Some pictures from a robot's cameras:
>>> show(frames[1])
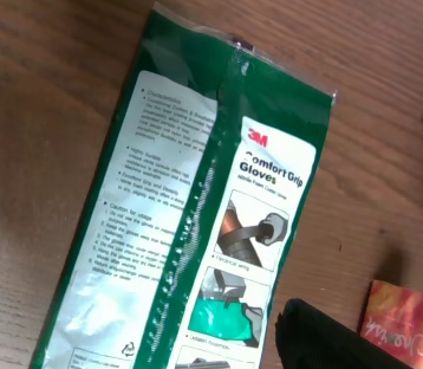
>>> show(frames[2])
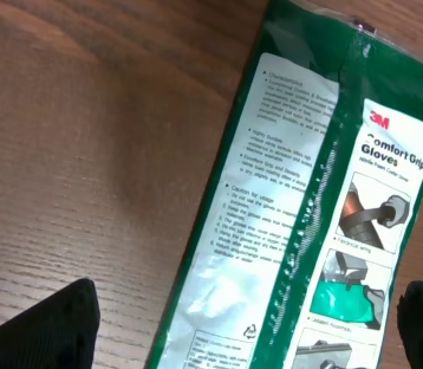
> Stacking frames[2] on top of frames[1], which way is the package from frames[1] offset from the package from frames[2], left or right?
left
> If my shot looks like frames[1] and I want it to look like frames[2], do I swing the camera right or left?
left
